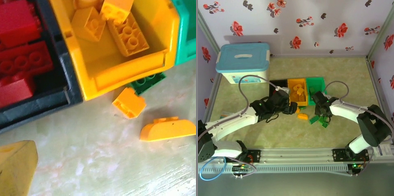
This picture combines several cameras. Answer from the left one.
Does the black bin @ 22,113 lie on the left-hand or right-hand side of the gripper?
left
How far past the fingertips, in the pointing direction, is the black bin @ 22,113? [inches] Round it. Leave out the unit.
3
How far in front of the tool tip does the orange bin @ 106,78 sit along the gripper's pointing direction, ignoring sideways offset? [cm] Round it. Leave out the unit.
11
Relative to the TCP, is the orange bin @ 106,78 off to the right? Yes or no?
no
